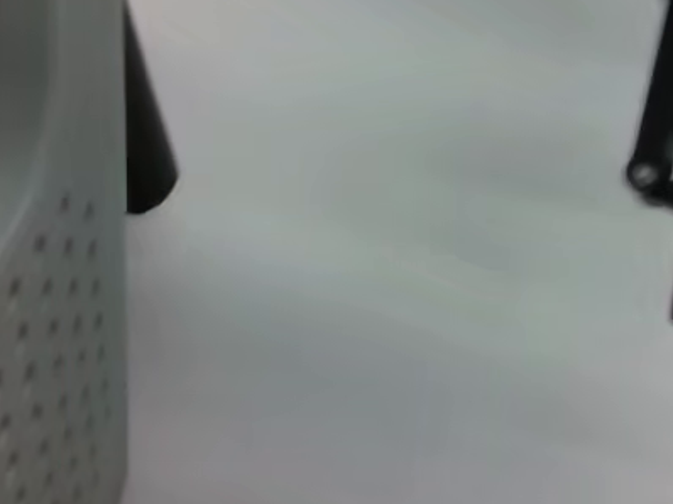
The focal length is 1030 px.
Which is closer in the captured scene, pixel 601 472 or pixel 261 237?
pixel 601 472

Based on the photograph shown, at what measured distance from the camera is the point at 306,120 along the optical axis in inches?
15.66

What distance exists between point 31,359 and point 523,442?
0.560 feet

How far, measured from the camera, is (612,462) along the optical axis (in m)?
0.30

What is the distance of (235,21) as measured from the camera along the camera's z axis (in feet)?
1.45

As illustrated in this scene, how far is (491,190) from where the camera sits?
1.243 ft

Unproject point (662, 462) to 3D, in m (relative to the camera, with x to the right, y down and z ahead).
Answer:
(0.094, 0.061, 0.298)

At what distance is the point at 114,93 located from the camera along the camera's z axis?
0.18m

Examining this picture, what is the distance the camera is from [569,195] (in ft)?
1.25

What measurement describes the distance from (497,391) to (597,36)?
22.0 centimetres

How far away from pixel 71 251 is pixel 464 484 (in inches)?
5.88

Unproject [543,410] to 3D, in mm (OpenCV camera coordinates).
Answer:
(62, 47, 307)

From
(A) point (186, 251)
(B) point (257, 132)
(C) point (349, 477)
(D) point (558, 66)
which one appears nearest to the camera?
(C) point (349, 477)

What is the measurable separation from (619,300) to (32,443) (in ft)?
0.73

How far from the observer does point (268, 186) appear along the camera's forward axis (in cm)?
36.7

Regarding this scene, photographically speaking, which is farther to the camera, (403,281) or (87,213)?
(403,281)

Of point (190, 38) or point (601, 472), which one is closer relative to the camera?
point (601, 472)

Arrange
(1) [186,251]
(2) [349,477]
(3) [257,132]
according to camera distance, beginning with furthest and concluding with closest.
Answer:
(3) [257,132], (1) [186,251], (2) [349,477]

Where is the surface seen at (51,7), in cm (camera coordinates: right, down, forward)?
(-3.5, -3.0, 12.7)

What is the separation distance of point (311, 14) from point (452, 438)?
0.747ft

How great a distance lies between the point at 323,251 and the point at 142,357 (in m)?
0.07

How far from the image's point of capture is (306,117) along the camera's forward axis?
0.40m

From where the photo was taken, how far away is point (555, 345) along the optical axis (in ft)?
1.07
